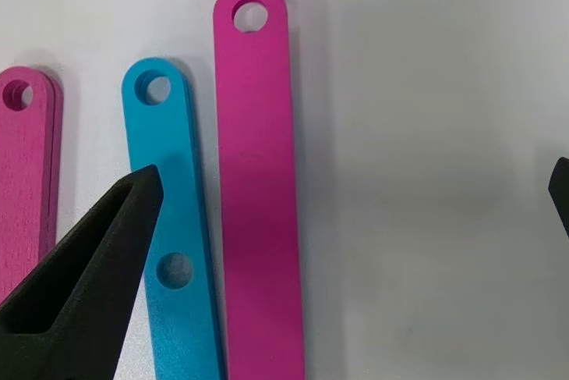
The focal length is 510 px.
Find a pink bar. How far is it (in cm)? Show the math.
Position in the image: (266, 375)
Endpoints: (222, 226), (296, 223)
Apparent span = √((296 - 222)² + (226 - 223)²) = 74 px
True span ≈ 2.0 cm
Distance from the camera = focal length · true span / apparent span = 510 · 2.0 / 74 = 13.8 cm
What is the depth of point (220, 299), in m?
0.141
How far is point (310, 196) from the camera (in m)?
0.143
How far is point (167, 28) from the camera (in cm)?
14.8
